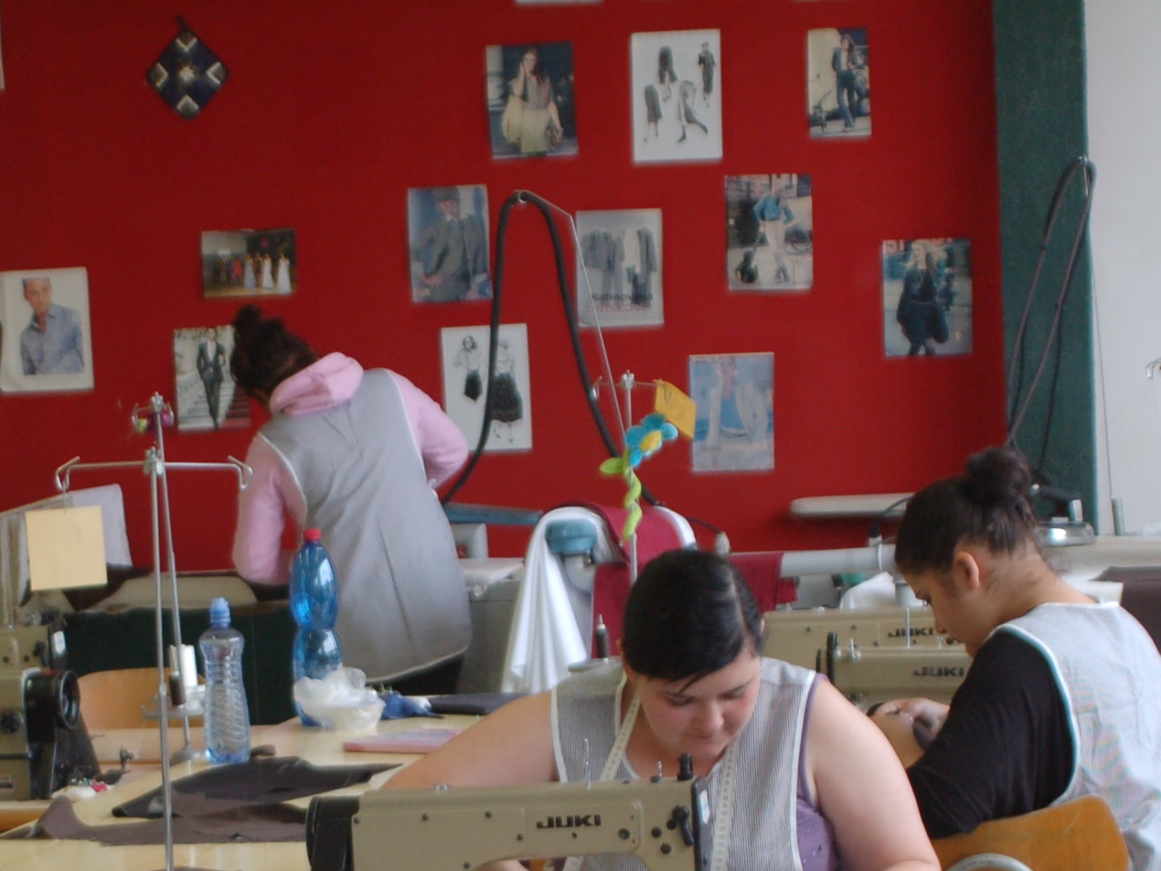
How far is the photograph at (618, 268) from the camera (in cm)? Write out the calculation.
Edge pixels: (618, 210), (618, 326)
Actual span ≈ 27.5 cm
Span in the image = 326 − 210 = 116 px
Focal length ≈ 4570 px
Depth = focal length × actual span / span in the image = 4570 × 27.5 / 116 = 1083.4 cm
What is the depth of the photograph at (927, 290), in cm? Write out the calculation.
Edge pixels: (927, 238), (927, 356)
Actual span ≈ 27.8 cm
Span in the image = 356 − 238 = 118 px
Depth = focal length × actual span / span in the image = 4570 × 27.8 / 118 = 1076.7 cm
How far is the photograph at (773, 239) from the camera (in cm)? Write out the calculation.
Edge pixels: (768, 174), (768, 291)
Actual span ≈ 27.8 cm
Span in the image = 291 − 174 = 117 px
Depth = focal length × actual span / span in the image = 4570 × 27.8 / 117 = 1085.9 cm
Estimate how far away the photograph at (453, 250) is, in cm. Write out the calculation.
Edge pixels: (448, 186), (448, 302)
Actual span ≈ 28.0 cm
Span in the image = 302 − 186 = 116 px
Depth = focal length × actual span / span in the image = 4570 × 28.0 / 116 = 1103.1 cm
